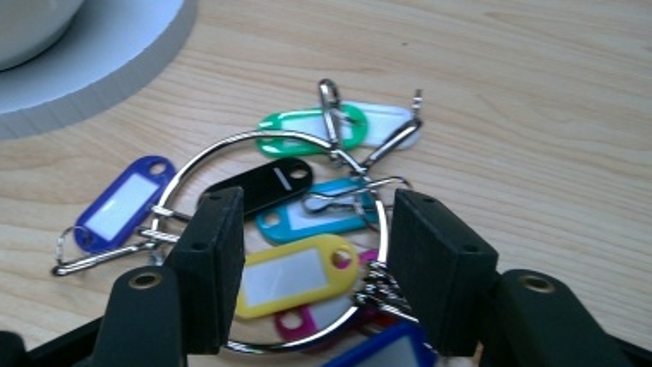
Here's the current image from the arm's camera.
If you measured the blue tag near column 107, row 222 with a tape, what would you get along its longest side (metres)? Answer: 0.048 metres
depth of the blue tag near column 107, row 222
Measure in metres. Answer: 0.142 metres
